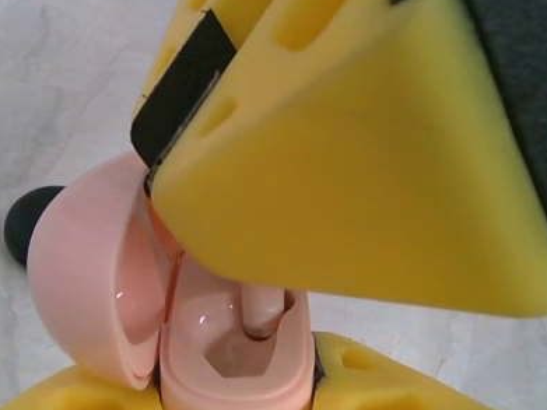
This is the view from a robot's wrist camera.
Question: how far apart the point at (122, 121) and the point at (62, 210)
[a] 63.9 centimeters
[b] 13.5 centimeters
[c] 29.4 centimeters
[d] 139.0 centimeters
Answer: c

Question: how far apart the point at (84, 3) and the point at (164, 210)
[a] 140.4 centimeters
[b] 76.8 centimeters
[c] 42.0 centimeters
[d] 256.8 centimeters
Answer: c

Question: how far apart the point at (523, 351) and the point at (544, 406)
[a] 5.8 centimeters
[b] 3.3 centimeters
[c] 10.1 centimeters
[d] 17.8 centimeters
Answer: b

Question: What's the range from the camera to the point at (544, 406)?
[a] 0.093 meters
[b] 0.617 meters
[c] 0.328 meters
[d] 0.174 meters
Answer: c

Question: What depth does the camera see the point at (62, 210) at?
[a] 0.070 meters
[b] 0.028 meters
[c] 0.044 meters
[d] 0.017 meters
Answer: a

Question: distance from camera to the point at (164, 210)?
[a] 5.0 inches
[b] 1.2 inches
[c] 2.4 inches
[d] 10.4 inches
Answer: c

